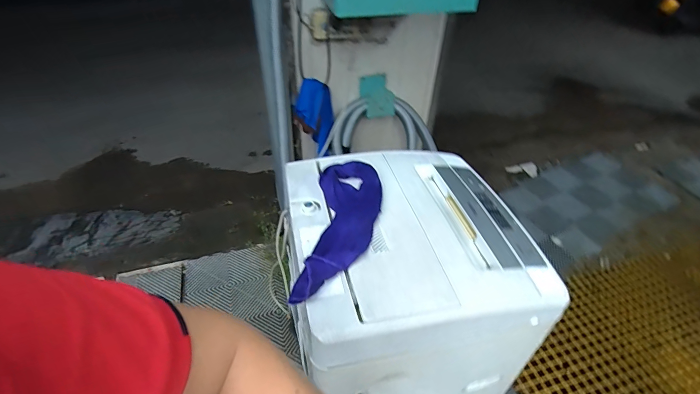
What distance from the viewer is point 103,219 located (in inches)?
75.26

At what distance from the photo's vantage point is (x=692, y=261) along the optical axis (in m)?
1.805

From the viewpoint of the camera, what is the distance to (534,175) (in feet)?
7.541

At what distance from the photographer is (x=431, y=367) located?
68.0 centimetres

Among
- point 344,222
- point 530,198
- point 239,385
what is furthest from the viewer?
point 530,198

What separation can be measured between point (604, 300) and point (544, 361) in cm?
50.0

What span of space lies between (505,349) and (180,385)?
25.45 inches

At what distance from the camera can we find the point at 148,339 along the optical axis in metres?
0.232

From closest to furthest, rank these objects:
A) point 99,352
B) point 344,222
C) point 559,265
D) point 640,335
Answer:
point 99,352
point 344,222
point 640,335
point 559,265

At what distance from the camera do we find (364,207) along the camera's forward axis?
0.737 metres

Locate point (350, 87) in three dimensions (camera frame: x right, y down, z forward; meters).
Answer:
(0.003, -0.365, 1.210)

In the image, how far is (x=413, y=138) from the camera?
1.311 m

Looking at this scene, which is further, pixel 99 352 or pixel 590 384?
pixel 590 384

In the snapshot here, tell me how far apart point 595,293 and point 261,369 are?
184.8 cm

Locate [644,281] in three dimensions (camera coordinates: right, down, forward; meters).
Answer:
(1.366, 0.391, 1.677)

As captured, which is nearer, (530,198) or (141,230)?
(141,230)

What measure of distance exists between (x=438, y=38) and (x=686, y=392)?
1.585 meters

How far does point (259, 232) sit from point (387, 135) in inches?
34.92

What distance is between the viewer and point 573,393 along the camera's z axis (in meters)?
1.310

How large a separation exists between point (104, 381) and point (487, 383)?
80.8 cm

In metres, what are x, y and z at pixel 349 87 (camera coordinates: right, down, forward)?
(-0.003, -0.365, 1.208)

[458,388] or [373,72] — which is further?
[373,72]

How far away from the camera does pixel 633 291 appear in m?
1.648
